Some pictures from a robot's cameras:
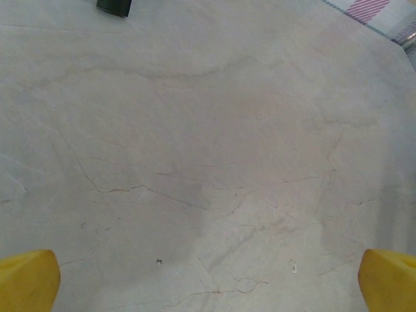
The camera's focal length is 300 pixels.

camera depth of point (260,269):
26.6 cm
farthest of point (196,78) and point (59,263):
point (196,78)
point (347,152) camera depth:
42.4 cm
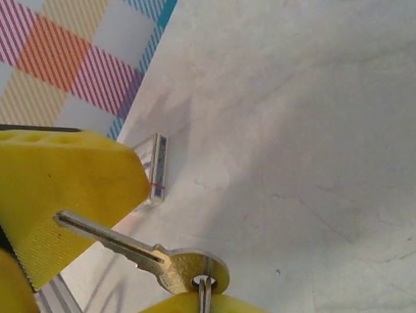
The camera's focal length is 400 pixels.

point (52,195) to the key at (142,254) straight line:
5.0 cm
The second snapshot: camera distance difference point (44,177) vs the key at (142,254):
3.4 cm
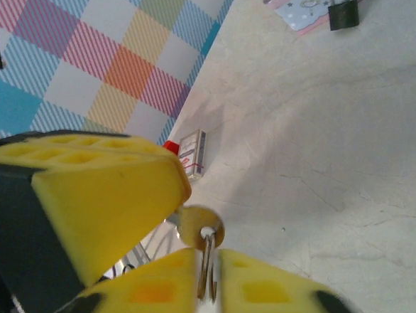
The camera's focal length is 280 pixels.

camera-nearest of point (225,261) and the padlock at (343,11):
point (225,261)
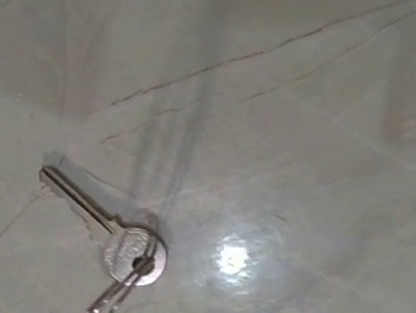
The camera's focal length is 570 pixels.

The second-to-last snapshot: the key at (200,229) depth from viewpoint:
9.4 cm
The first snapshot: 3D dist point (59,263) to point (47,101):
12.3 cm
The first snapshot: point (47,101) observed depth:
23.3 cm
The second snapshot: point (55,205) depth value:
12.7 cm
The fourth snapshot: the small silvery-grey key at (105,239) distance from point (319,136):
6.0 cm
